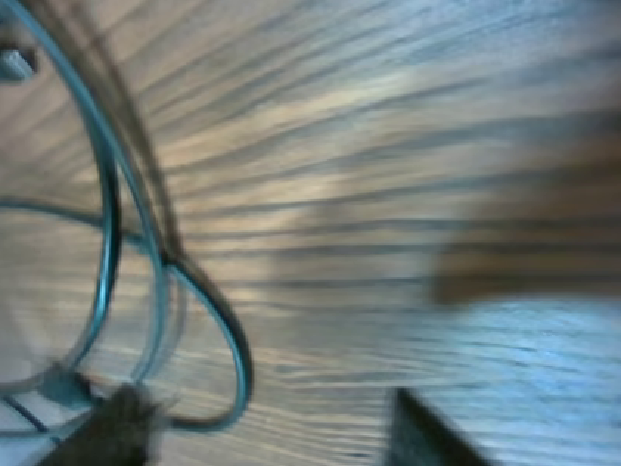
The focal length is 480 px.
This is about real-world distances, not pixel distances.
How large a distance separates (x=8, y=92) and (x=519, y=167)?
0.148 metres

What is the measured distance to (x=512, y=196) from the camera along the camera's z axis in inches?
3.51

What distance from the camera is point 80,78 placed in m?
0.126

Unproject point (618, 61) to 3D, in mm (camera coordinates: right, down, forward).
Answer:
(45, -25, 73)

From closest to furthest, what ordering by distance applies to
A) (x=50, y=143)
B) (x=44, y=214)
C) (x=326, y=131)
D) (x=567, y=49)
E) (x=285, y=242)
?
(x=567, y=49) → (x=326, y=131) → (x=285, y=242) → (x=50, y=143) → (x=44, y=214)

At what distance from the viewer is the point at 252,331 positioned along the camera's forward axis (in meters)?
0.143

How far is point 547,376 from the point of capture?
10.4 centimetres

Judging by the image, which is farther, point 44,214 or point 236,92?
point 44,214

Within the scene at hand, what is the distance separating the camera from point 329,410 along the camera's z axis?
0.144 meters

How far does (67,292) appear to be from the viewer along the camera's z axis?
0.188 metres

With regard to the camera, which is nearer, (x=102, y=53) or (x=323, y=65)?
(x=323, y=65)

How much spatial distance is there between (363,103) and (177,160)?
55 mm

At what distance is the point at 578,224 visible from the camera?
0.283ft

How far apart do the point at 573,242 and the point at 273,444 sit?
124 mm

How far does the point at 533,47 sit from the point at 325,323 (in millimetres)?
79

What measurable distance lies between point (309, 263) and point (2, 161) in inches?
4.91

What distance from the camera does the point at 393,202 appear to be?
3.97 inches

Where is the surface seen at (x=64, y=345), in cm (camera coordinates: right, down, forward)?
(-11.5, 5.3, 21.4)

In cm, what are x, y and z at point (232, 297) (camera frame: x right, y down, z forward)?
(-2.3, 1.9, 14.0)

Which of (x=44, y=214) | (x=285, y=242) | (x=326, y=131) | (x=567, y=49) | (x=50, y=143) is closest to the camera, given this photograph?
(x=567, y=49)

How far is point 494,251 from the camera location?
9.6 cm
